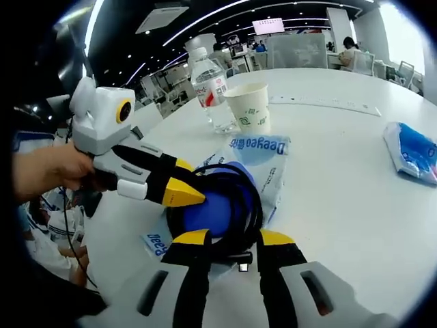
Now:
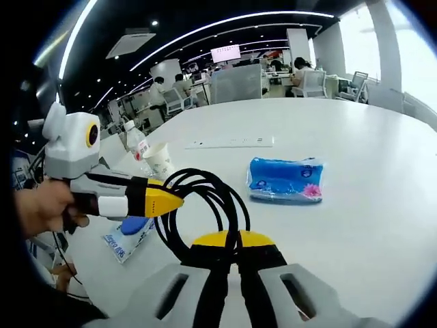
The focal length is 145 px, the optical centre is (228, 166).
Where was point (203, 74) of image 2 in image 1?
[244, 46]
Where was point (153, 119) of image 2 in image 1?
[190, 91]
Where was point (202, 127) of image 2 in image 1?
[278, 85]
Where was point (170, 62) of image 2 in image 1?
[205, 37]
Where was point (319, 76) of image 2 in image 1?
[368, 59]
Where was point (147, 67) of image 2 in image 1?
[181, 41]
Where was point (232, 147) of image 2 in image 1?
[338, 109]
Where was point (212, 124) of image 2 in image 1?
[288, 83]
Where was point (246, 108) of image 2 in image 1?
[319, 75]
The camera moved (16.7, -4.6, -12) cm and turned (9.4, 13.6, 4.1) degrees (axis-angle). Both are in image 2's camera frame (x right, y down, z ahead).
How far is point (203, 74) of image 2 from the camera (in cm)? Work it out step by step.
Match in image 1: (244, 46)
Lens distortion: too large to triangulate
Estimated depth ≈ 309.3 cm
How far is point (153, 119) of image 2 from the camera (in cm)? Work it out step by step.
Match in image 1: (190, 91)
Lens distortion: too large to triangulate
Estimated depth ≈ 353.4 cm
